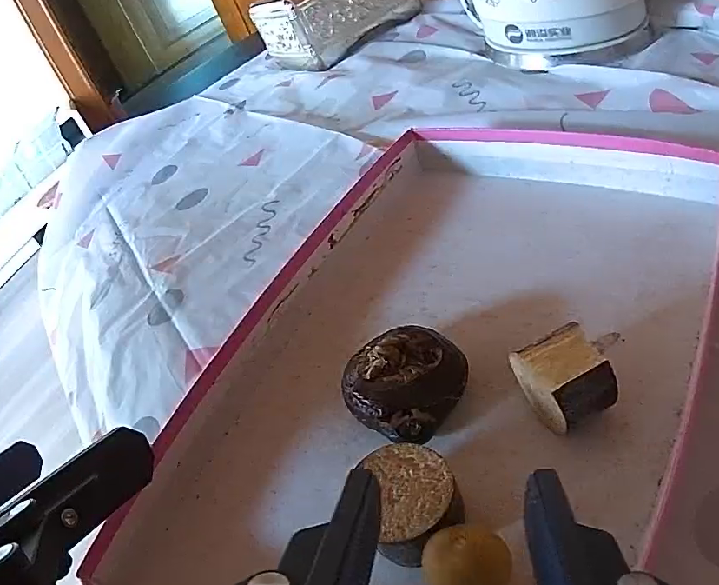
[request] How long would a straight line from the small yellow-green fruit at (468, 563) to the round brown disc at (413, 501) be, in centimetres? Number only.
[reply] 2.7
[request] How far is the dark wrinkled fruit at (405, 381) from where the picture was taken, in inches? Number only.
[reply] 7.3
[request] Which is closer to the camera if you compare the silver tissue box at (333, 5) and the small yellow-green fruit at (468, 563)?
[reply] small yellow-green fruit
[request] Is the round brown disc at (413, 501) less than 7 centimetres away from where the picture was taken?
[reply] no
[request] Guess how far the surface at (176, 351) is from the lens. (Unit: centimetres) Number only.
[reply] 29.5
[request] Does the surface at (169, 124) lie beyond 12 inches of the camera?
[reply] yes
